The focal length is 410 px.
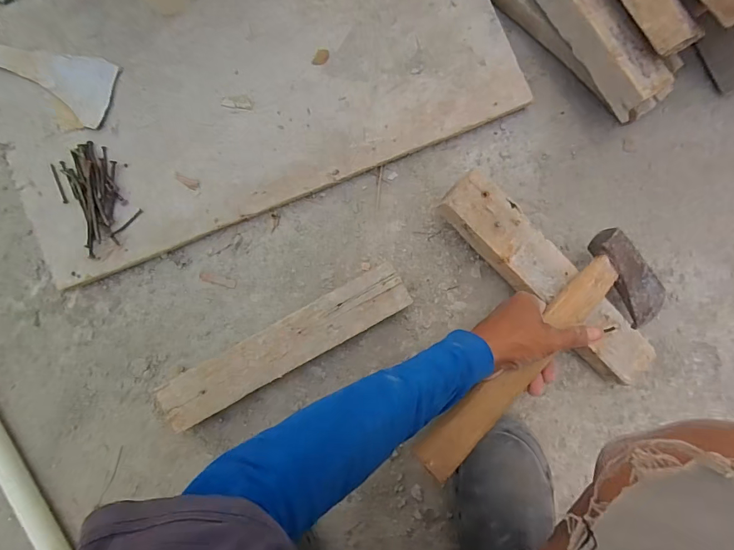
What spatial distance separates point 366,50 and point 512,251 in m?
0.31

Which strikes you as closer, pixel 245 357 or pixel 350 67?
pixel 245 357

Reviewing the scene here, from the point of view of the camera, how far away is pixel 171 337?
48.5 cm

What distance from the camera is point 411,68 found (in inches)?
20.19

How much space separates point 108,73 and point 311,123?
253 mm

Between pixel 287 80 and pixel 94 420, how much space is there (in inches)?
18.62

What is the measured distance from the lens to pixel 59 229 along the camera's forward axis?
1.529 ft

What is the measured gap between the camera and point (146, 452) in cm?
47.2

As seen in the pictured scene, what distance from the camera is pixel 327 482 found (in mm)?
287

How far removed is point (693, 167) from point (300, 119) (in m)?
0.50

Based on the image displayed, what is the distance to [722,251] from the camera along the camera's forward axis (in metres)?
0.52

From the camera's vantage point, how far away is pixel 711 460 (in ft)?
0.41

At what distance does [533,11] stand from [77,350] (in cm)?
68.9

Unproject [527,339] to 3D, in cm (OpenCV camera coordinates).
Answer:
(15.1, 6.1, 38.4)

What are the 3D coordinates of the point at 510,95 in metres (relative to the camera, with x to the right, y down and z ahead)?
(0.177, -0.223, 0.515)

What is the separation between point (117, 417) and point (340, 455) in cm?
33.3

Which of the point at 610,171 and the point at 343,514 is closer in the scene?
the point at 343,514

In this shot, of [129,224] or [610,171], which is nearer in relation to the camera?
[129,224]

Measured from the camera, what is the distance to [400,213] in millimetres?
519

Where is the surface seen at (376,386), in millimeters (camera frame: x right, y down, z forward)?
(7, 91, 330)

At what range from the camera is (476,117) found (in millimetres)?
509
